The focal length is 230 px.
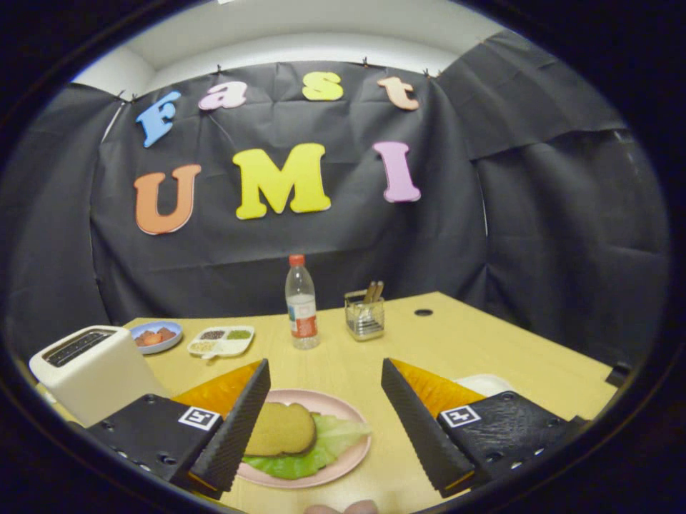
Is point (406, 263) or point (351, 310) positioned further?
point (406, 263)

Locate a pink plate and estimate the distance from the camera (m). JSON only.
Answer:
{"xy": [346, 408], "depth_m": 0.247}

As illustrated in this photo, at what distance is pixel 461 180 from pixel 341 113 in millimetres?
637

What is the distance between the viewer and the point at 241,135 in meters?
0.744

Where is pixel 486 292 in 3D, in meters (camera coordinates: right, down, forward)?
(0.706, 0.194, 0.953)

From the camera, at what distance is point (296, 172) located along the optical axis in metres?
0.811

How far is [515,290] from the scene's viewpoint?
77.7 centimetres

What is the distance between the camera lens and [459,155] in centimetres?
88.0

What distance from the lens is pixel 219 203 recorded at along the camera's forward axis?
0.753 metres

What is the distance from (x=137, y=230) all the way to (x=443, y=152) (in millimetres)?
1394

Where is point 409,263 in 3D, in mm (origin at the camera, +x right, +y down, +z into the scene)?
(277, 28, 939)

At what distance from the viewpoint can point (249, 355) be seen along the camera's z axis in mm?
440

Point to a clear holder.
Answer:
(365, 314)

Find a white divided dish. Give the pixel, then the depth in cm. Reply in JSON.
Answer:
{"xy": [221, 340], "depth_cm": 48.2}

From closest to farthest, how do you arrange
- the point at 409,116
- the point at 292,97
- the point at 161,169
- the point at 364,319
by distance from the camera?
the point at 364,319 < the point at 161,169 < the point at 292,97 < the point at 409,116

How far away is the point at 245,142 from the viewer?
751 mm

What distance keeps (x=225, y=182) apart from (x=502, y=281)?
1259 millimetres

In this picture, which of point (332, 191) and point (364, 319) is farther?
point (332, 191)

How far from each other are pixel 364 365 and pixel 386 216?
666mm

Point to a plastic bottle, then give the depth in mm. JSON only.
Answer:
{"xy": [301, 303], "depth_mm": 465}

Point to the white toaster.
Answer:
(93, 371)

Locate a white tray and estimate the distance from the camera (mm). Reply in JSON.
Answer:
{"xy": [489, 384], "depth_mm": 234}

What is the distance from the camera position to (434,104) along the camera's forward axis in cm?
85.1
